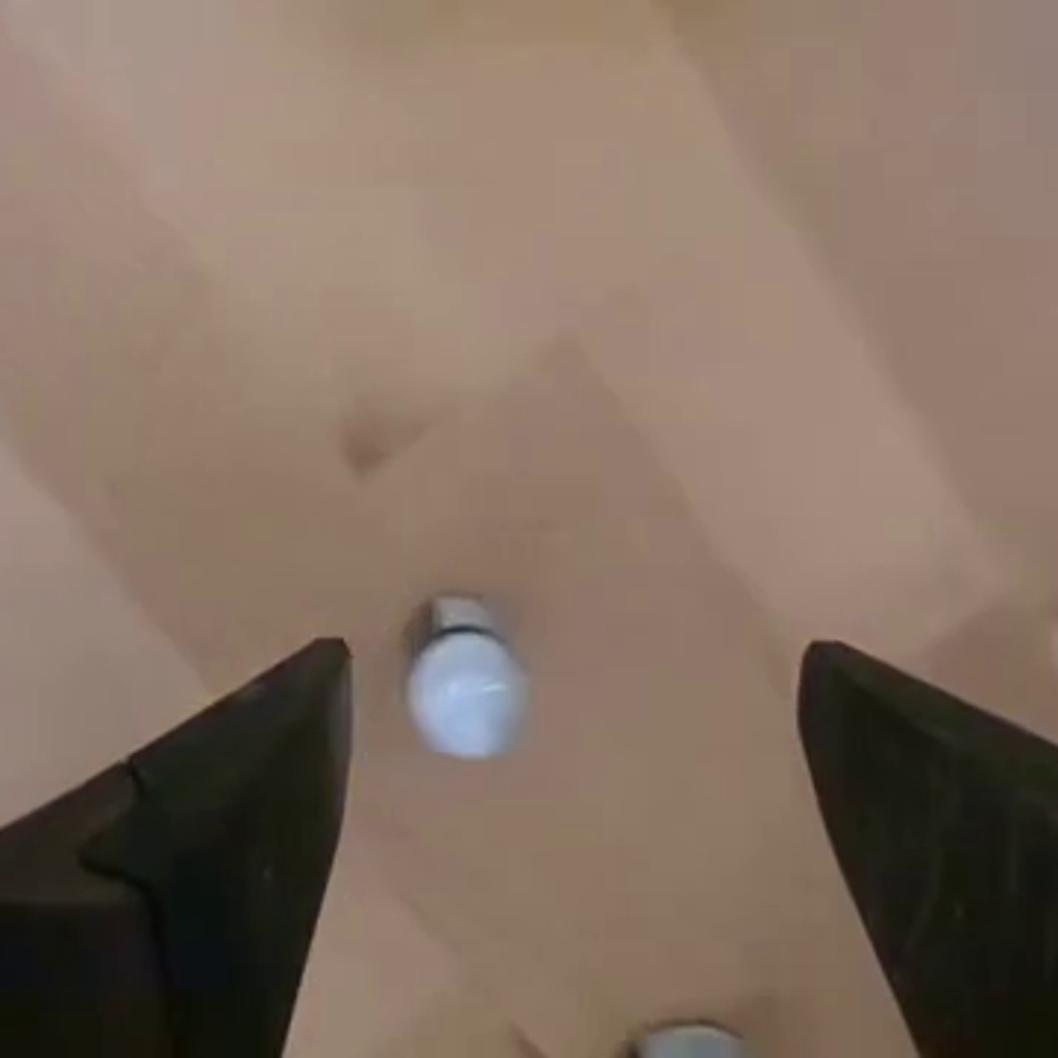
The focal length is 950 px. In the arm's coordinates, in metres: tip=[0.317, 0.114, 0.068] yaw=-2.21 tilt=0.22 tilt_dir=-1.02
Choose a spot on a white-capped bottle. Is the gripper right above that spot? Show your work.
White-capped bottle: at (468, 683)
Going straight down, the gripper lands at: (534, 570)
Gap right in the image ~ -0.014 m
Gap up in the image ~ -0.010 m
Image right, in the arm's axes = (cos(yaw), sin(yaw)) = (cos(-2.21), sin(-2.21)) = (-0.597, -0.803)
Image up, in the arm's axes = (-sin(yaw), cos(yaw)) = (0.803, -0.597)
Move = gap right * image right + gap up * image up = -0.014 * (-0.597, -0.803) + (-0.010) * (0.803, -0.597) = (0.000, 0.017) m
Goal = tip + move = (0.317, 0.114) + (0.000, 0.017) = (0.317, 0.131) m
Distance to move = sqrt(0.000**2 + 0.017**2) = 0.017 m
Lined up (within 0.02 m)? 0.017 < 0.02, so yes
